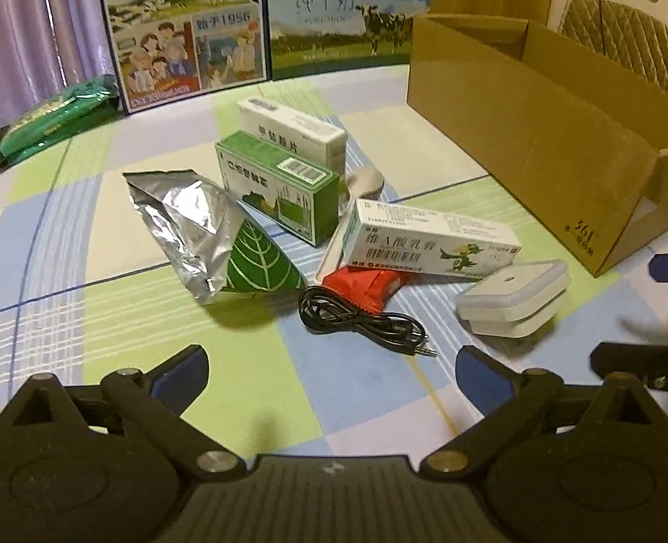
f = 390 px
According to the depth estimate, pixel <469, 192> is 365 millimeters from the camera.
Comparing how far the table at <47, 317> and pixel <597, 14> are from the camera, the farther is pixel <597, 14>.
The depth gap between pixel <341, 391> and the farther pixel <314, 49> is 289 millimeters.
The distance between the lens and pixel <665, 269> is 183 millimeters.
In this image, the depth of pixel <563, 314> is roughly 265 millimeters.
